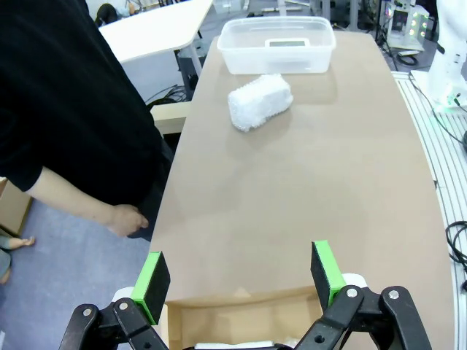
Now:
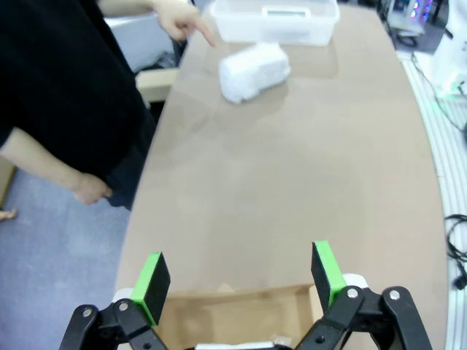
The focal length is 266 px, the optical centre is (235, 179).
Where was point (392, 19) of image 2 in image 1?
[392, 39]
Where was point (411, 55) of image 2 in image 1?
[408, 73]
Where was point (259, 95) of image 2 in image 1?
[266, 123]
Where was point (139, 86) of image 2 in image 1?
[155, 120]
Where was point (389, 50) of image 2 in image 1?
[385, 72]
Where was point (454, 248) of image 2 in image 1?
[460, 253]
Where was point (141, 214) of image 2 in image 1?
[159, 236]
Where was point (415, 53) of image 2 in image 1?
[412, 71]
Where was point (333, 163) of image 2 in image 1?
[336, 180]
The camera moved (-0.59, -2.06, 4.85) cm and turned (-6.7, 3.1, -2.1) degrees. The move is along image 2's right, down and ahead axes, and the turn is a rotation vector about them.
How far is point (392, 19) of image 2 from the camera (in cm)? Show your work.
Match in image 1: (392, 39)
Lens distortion: too large to triangulate
Depth ≈ 189.8 cm
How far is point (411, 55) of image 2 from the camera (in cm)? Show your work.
Match in image 1: (408, 73)
Lens distortion: too large to triangulate
Depth ≈ 77.6 cm
